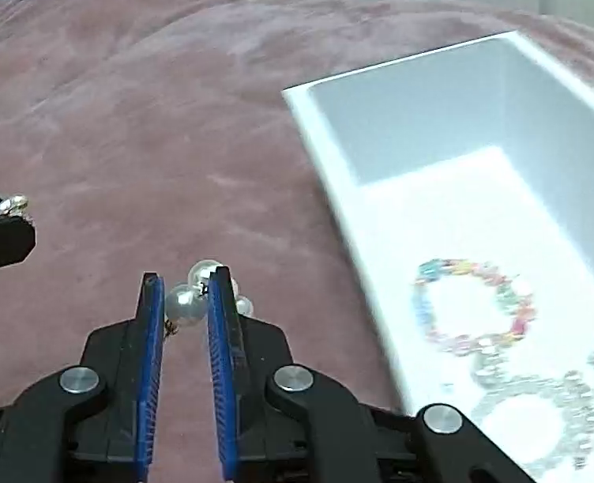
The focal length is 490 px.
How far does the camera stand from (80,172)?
409 mm

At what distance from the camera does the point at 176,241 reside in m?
0.347

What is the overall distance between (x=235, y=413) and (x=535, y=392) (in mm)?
224

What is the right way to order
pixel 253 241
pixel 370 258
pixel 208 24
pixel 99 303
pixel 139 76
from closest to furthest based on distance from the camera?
pixel 370 258
pixel 99 303
pixel 253 241
pixel 139 76
pixel 208 24

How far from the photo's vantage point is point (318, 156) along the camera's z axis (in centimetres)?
25.2

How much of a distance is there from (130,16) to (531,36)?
1.830 ft

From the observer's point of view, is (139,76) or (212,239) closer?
(212,239)

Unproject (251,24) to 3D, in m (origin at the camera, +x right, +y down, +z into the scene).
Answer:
(-0.054, -0.288, 0.604)

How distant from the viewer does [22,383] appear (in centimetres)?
27.1

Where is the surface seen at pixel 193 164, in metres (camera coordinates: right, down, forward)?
(-0.088, -0.066, 0.407)

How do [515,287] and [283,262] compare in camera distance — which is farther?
[283,262]

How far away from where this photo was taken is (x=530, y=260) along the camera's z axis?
300 mm

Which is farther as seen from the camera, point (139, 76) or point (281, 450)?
point (139, 76)

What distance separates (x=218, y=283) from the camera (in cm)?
11.9

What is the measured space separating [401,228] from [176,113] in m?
0.260

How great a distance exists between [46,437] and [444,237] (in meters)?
0.301

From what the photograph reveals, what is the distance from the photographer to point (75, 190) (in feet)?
1.295

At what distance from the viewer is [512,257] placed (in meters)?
0.305

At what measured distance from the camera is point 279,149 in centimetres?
41.1

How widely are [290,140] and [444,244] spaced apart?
16.8 centimetres

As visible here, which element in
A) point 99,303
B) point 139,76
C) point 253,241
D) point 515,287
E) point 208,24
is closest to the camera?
point 515,287

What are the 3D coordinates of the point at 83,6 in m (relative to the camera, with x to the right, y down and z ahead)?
(-0.314, -0.352, 0.617)

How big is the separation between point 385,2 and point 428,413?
63.1 centimetres
